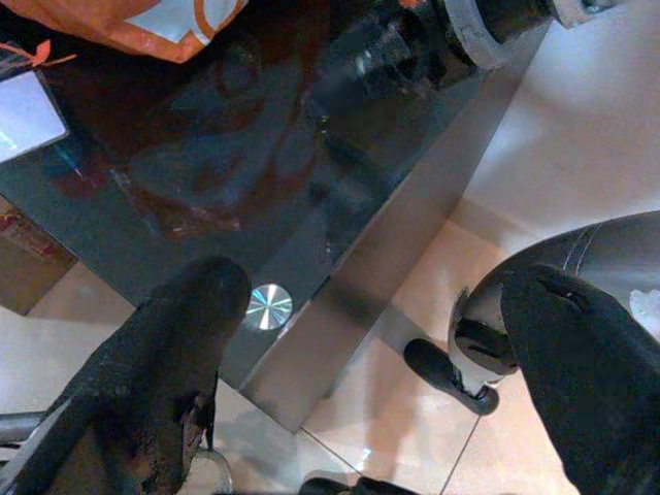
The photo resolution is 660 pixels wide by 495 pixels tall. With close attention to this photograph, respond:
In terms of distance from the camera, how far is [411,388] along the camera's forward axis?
75.4cm

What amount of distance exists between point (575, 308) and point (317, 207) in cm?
20.4

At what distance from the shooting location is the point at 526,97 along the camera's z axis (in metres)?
0.624

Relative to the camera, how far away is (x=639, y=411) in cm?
6.2

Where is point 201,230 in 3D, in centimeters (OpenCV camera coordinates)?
(-8.5, -1.2, 26.2)

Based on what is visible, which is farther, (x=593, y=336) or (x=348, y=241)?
(x=348, y=241)

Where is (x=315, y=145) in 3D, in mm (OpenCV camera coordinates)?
(-15, -71, 288)

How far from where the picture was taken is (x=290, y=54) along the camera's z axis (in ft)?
1.075

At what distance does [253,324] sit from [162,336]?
0.170 meters

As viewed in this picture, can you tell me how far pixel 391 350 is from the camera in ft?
2.561

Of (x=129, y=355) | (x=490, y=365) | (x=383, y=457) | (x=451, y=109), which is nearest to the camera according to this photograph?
(x=129, y=355)

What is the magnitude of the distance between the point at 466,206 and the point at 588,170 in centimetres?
26.3

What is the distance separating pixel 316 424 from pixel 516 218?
550mm

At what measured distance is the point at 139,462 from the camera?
0.062m

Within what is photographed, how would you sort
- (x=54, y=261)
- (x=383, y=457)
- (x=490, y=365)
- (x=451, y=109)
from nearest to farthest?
(x=451, y=109) < (x=490, y=365) < (x=383, y=457) < (x=54, y=261)

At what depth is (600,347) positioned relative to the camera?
2.77 inches

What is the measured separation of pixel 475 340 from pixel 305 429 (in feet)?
1.280

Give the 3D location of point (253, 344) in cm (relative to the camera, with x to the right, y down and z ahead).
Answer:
(-4.6, 5.3, 23.1)

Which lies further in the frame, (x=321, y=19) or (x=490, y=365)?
(x=490, y=365)

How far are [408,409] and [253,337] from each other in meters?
0.581

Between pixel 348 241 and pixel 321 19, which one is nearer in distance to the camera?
pixel 348 241

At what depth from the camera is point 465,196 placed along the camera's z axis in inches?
34.56

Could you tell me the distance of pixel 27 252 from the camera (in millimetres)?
763
